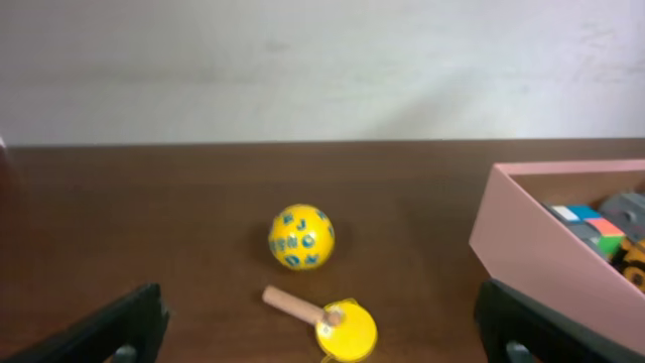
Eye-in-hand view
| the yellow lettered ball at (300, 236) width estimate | 62 millimeters |
